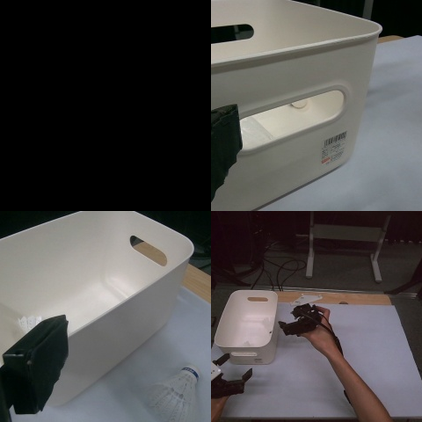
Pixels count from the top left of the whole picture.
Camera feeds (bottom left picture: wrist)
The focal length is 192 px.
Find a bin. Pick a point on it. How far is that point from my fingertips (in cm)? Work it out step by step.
Where the fingertips would meet: at (137, 327), depth ~ 11.2 cm
Bin: at (68, 286), depth ~ 35.2 cm
Ahead = object depth - fingertip depth = 35.2 - 11.2 = 24.0 cm
Right of the fingertips ~ -10.8 cm
Down from the fingertips ~ -6.2 cm
Straight-line distance = sqrt(ahead**2 + right**2 + down**2) = sqrt(24.0**2 + (-10.8)**2 + (-6.2)**2) = 27.0 cm
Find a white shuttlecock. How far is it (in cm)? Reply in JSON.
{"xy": [174, 393], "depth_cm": 26.3}
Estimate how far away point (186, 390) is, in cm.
24.3
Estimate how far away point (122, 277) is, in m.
0.38
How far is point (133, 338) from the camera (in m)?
0.26
